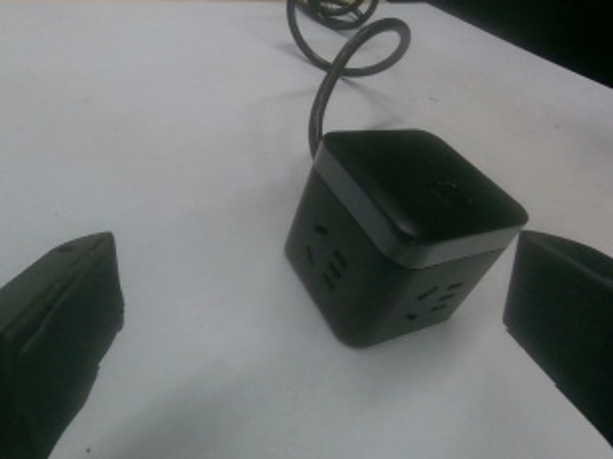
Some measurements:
The z-distance from the camera to the black power cube @ column 403, row 227 is 0.13 m.
The estimated width of the black power cube @ column 403, row 227 is 0.08 m.
